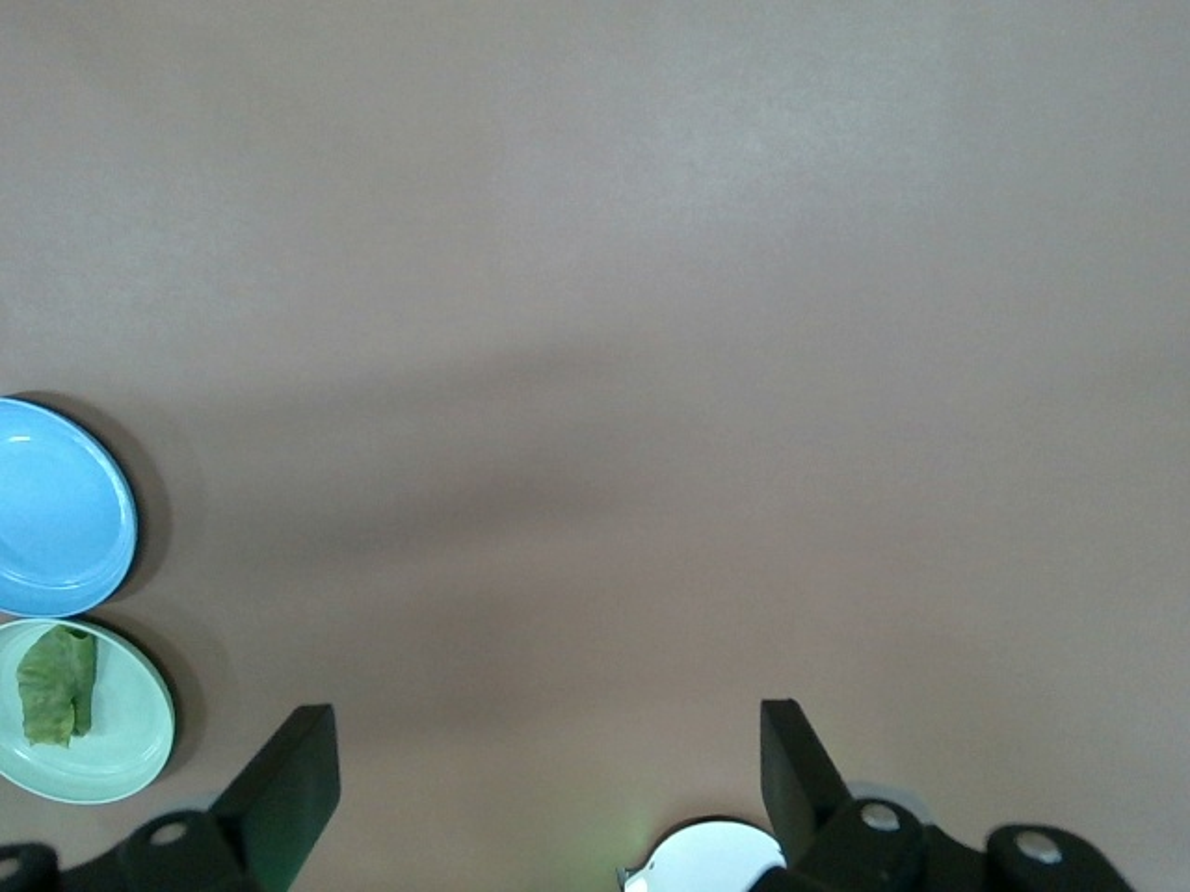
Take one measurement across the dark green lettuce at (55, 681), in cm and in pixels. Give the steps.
Physical size ≈ 10.9 cm
Opposite edges: (50, 745), (60, 625)
Size in the image = √((60 − 50)² + (745 − 625)²) = 120 px
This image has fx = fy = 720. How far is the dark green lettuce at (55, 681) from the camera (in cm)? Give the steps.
Distance from the camera = focal length × physical size / size in the image = 720 × 10.9 / 120 = 65.4 cm
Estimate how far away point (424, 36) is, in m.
0.509
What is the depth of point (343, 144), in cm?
53.2
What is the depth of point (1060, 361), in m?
0.558
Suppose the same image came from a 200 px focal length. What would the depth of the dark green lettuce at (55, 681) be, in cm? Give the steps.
Distance from the camera = focal length × physical size / size in the image = 200 × 10.9 / 120 = 18.2 cm
